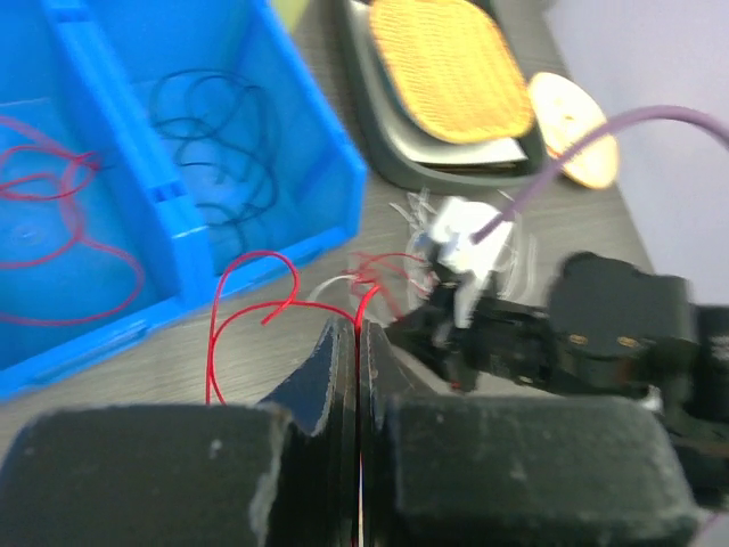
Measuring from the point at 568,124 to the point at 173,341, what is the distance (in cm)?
66.8

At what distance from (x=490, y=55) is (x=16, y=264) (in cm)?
54.7

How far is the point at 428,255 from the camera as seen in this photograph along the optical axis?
0.276 meters

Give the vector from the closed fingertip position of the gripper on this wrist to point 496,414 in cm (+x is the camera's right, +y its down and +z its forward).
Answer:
(1.3, -0.8, -11.6)

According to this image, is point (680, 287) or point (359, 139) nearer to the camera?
point (680, 287)

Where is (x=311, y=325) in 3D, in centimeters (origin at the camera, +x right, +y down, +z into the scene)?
(-5.0, 4.6, 41.6)

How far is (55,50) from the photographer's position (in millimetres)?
305

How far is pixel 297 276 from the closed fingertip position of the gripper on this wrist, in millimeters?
268

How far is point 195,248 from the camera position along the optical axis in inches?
11.28

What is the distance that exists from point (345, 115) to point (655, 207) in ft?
1.824

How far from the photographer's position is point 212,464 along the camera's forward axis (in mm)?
31

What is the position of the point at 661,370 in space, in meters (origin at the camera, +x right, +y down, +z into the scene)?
(0.156, 0.050, 0.234)

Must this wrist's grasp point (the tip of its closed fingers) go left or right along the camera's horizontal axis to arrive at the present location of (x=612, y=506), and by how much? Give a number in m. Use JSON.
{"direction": "right", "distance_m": 0.020}

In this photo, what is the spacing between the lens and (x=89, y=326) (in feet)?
1.084

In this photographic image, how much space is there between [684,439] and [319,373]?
0.835 ft

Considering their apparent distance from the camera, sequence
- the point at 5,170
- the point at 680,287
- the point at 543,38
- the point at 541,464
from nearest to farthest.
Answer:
1. the point at 541,464
2. the point at 680,287
3. the point at 5,170
4. the point at 543,38

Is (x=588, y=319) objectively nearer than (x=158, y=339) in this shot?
Yes

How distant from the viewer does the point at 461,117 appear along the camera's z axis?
0.506 metres

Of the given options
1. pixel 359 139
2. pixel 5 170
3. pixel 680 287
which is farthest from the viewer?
pixel 359 139

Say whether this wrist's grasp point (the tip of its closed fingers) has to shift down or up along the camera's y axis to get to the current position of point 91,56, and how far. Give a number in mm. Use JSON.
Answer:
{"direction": "up", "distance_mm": 159}

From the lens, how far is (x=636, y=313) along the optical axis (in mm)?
216

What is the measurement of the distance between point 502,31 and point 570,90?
7.52 inches

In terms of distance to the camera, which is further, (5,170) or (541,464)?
(5,170)

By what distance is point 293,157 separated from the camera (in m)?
0.411

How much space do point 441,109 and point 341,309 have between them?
0.249m

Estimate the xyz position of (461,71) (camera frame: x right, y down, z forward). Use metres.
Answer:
(0.117, -0.249, 0.540)

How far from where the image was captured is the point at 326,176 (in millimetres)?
384
